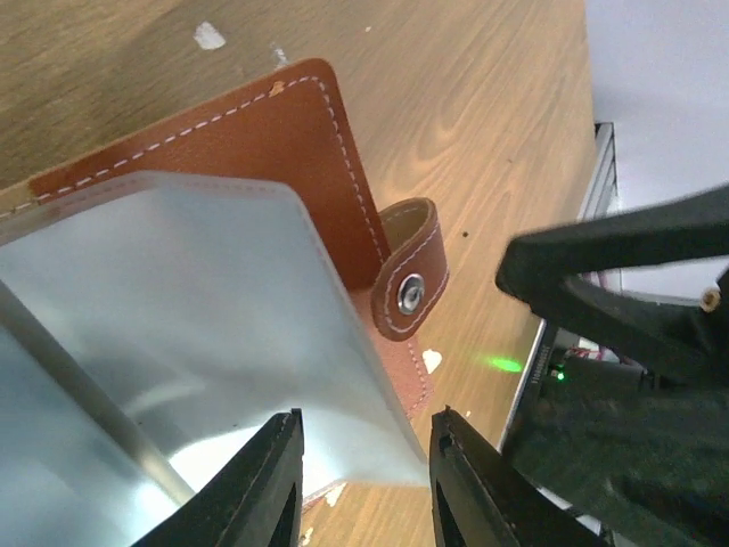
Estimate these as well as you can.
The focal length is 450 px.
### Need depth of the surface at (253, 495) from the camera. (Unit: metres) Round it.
~0.06 m

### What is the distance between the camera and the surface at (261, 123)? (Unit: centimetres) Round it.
~8 cm

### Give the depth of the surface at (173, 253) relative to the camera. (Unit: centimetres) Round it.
~7 cm

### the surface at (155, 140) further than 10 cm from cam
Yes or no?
No

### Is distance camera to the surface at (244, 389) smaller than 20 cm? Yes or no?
Yes

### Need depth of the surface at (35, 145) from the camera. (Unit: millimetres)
~76 mm

